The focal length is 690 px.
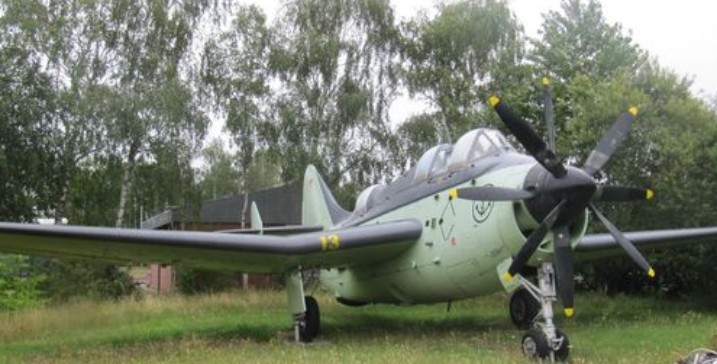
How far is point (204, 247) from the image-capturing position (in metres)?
11.4

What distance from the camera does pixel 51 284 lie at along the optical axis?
21.0 meters

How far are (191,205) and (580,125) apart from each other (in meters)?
13.7

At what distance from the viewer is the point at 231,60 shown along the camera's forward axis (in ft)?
87.8

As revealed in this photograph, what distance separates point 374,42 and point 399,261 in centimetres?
1689

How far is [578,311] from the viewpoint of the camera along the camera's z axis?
1687 centimetres

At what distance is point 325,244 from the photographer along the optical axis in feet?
38.5

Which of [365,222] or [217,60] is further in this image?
[217,60]

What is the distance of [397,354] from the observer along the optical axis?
9451mm

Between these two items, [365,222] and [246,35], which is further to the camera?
[246,35]

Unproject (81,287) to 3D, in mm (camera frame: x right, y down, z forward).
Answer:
(-8270, 3161, 20599)

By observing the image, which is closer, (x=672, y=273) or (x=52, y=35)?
(x=672, y=273)

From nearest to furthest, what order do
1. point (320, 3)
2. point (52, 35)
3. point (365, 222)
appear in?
point (365, 222) → point (52, 35) → point (320, 3)

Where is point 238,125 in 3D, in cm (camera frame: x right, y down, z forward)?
(-458, -215, 2618)

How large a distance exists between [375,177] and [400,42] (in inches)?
228

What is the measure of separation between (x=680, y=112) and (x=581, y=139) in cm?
248

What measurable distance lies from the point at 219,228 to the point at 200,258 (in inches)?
713

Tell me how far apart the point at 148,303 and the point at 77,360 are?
8489 mm

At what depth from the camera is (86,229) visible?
10.3 meters

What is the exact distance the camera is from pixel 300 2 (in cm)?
2784

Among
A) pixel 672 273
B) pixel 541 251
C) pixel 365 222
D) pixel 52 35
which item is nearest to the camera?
pixel 541 251

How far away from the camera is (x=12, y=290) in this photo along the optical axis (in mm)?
19488

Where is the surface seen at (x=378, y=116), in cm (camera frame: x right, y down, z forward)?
(83, -265, 2791)
